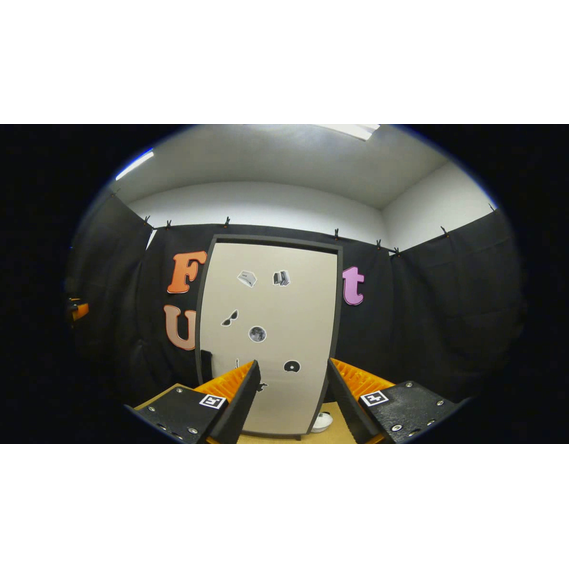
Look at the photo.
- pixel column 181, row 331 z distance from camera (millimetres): 742
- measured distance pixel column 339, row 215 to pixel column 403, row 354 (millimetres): 1428
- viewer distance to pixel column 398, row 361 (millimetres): 743
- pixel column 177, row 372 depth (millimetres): 646
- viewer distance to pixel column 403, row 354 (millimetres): 734
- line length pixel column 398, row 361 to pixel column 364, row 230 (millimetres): 1340
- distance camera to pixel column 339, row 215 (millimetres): 1237
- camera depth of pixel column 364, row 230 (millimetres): 1281
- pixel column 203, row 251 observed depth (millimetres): 808
